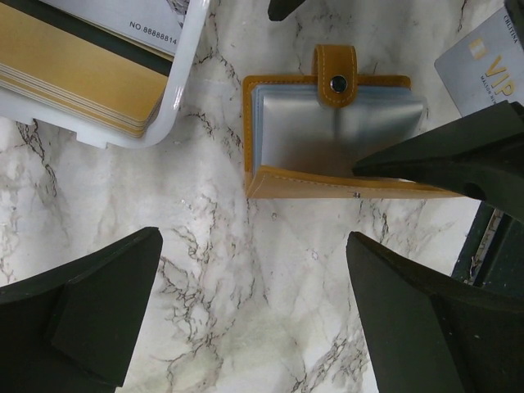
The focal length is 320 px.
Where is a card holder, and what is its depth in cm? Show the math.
Pixel: (309, 124)
Endpoints: (243, 121), (418, 121)
Size in the image = 418 - 243 = 175 px
Real size ~ 10.3 cm
Depth = focal length * real size / size in the image = 320 * 10.3 / 175 = 18.8 cm
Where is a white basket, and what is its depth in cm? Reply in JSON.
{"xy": [20, 108], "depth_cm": 14.6}
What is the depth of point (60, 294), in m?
0.078
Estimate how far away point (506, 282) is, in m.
0.262
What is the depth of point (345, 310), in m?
0.256
